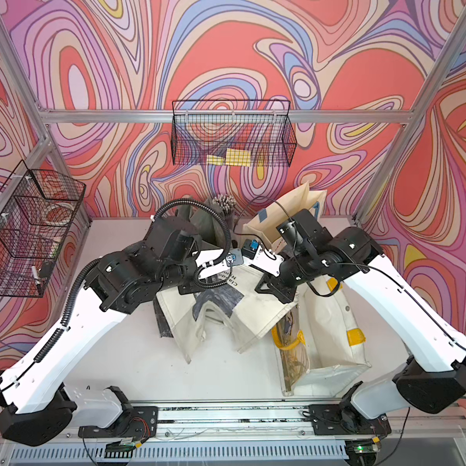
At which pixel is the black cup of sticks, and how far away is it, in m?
(225, 203), 1.019 m
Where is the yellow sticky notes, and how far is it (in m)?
(235, 157), 0.937 m
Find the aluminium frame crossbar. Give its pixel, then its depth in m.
(176, 117), 0.896 m
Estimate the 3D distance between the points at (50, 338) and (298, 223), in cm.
42.5
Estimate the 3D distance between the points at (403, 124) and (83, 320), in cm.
109.3
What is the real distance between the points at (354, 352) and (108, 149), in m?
0.987
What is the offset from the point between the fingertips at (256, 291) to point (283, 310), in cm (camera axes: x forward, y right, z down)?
-2.2, 5.8, 4.0
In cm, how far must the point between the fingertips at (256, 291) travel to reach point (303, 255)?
17.4
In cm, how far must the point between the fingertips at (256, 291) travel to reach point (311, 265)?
21.1
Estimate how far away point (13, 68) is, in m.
0.785
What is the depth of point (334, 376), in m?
0.657
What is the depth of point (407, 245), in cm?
96.5
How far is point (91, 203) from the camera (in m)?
1.205
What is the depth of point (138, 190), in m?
1.163
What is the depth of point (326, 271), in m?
0.470
